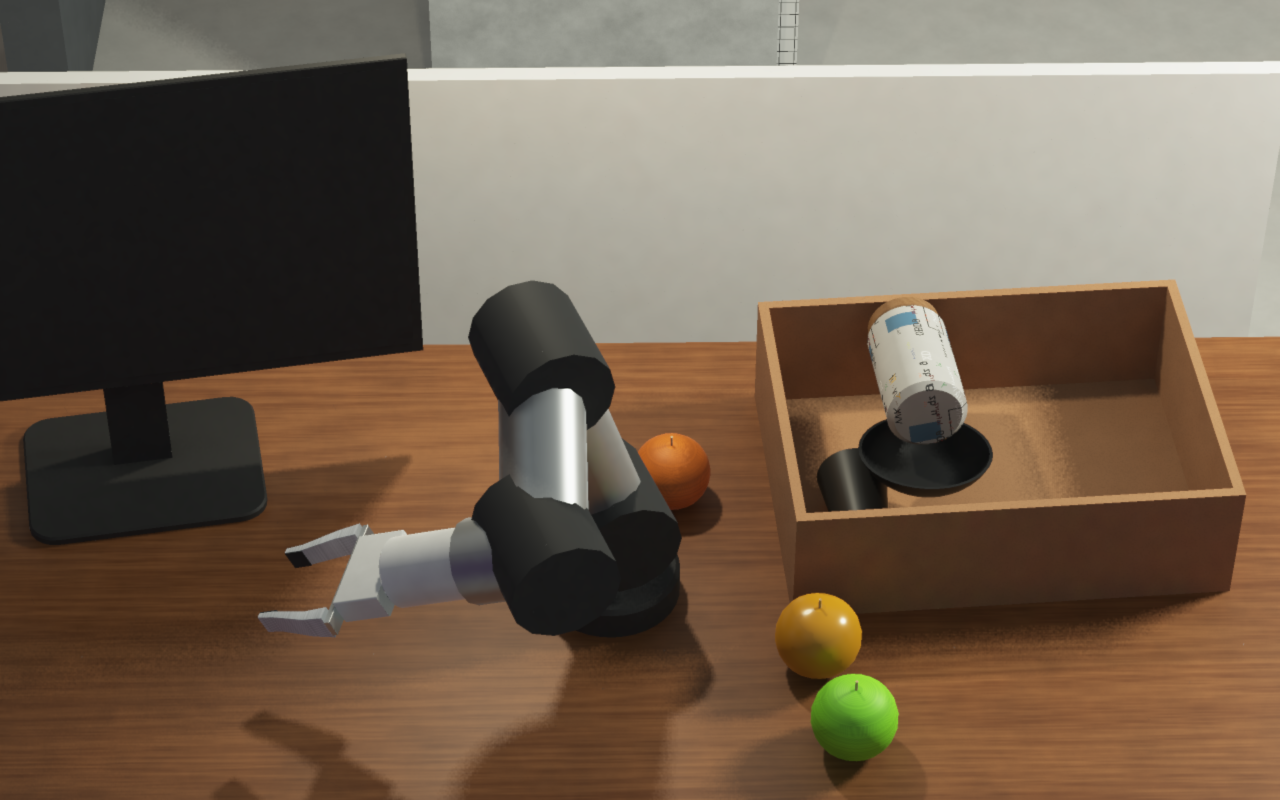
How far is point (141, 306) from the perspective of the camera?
9.572 feet

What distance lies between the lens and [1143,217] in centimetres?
341.7

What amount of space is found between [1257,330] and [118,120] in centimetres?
208.2

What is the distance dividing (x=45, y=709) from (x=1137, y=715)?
0.95m

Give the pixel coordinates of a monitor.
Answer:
[194,274]

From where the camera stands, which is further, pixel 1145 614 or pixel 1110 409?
pixel 1110 409

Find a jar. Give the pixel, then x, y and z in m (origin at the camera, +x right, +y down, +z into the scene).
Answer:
(916, 371), at (0.251, -0.026, 2.942)

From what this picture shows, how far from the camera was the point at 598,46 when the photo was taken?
14.885 ft

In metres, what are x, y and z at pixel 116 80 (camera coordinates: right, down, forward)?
(-0.531, -0.324, 3.282)

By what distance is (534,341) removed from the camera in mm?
2677

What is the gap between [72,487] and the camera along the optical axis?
302.6cm

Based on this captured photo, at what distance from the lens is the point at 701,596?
293.4 centimetres

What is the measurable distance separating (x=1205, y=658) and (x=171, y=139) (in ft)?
3.34

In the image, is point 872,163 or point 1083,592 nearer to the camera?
point 1083,592

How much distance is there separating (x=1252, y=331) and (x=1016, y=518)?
1.64 m

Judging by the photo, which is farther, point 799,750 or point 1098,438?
point 1098,438

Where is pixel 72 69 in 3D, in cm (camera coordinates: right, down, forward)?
(-81.6, -47.5, 465.8)

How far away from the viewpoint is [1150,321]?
310.4cm

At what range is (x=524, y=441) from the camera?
266.3 cm
